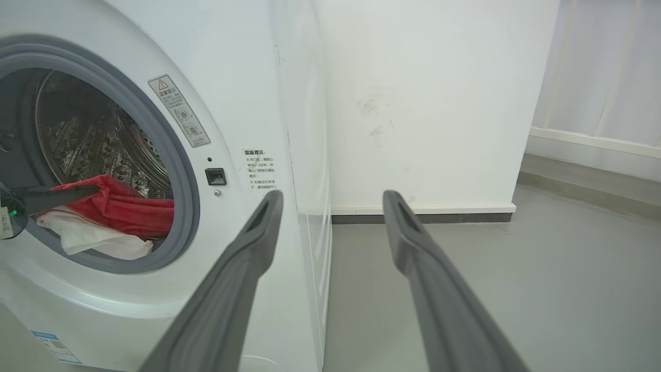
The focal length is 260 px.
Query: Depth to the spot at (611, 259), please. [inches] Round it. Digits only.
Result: 30
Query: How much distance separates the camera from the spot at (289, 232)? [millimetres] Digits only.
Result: 318
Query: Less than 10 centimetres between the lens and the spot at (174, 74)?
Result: No.
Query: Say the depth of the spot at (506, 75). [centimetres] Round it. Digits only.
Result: 77
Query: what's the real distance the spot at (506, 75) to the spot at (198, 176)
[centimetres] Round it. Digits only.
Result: 91
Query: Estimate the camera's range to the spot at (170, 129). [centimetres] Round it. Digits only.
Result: 29
